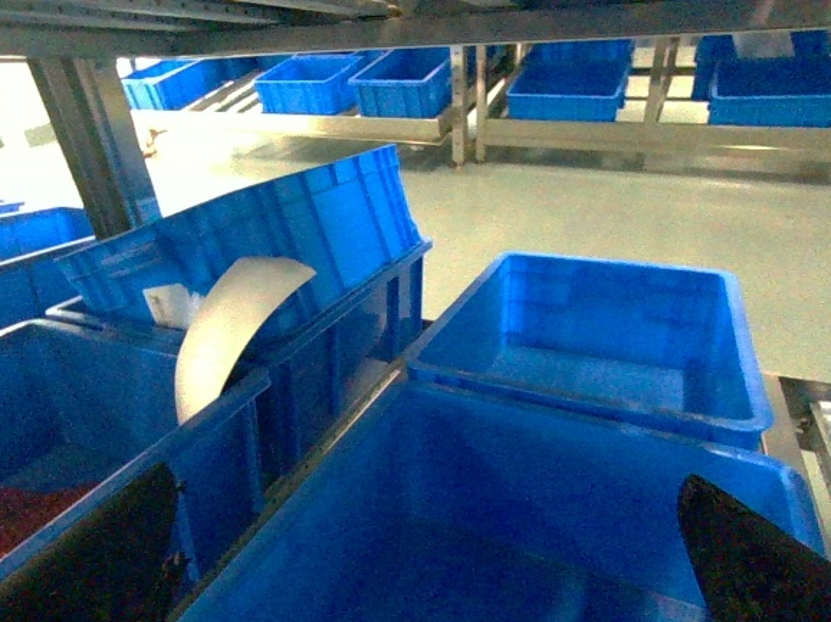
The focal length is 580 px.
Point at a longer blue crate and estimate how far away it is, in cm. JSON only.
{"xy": [624, 372], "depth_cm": 85.9}
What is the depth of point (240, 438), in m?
0.554
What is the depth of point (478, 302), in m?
0.772
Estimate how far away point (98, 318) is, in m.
0.703
